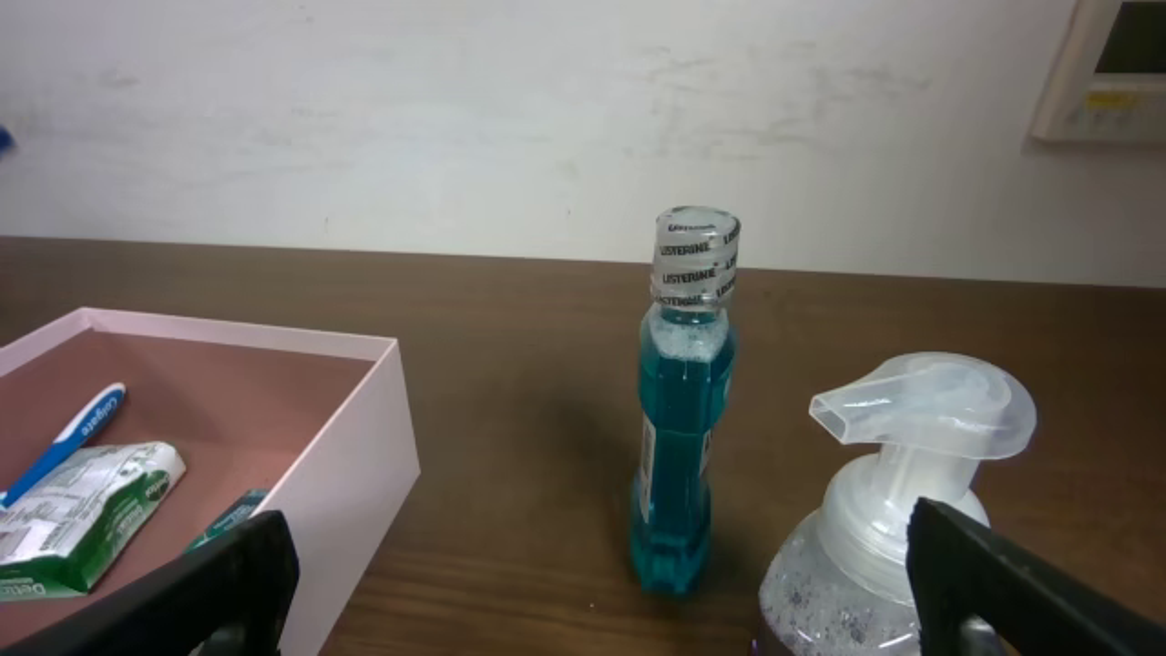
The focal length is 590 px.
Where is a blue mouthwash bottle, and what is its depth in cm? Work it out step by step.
Pixel: (685, 330)
Endpoints: (640, 398), (724, 402)
Span in pixels = √((724 − 640)² + (402 − 398)²) = 84 px
Real span ≈ 3.2 cm
Depth = focal length × real span ÷ span in pixels = 590 × 3.2 ÷ 84 = 22.5 cm
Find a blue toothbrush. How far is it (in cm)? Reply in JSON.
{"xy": [95, 416], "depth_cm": 33.4}
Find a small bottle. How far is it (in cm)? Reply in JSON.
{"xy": [937, 407], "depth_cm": 13.8}
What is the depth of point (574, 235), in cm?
61.5
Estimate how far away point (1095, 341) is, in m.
0.489
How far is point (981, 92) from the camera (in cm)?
50.2
